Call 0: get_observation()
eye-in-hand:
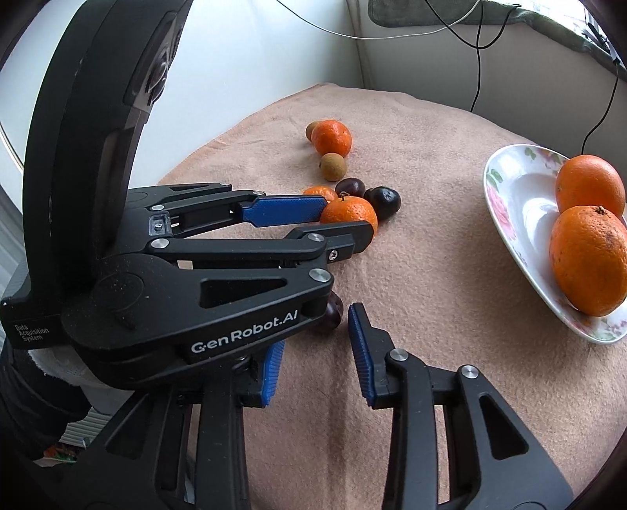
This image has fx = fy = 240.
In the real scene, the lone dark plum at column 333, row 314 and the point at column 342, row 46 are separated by 0.525 metres, point to point.
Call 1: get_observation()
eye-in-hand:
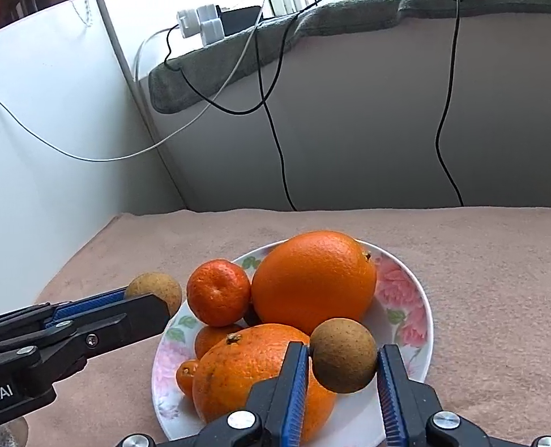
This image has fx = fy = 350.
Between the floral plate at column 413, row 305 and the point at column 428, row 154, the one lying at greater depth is the point at column 428, row 154.
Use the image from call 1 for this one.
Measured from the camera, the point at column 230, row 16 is 0.472 metres away.
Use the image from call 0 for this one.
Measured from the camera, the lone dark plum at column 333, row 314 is 0.118 metres away.
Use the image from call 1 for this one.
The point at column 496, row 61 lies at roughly 0.292 metres from the camera.
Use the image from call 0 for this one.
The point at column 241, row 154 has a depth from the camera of 0.278 metres.
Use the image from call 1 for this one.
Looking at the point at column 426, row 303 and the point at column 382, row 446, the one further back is the point at column 426, row 303.
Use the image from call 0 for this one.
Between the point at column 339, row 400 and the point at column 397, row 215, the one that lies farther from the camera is the point at column 397, row 215.
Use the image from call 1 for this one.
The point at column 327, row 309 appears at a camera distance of 0.183 metres.
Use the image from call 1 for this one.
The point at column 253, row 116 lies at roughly 0.483 metres from the camera.
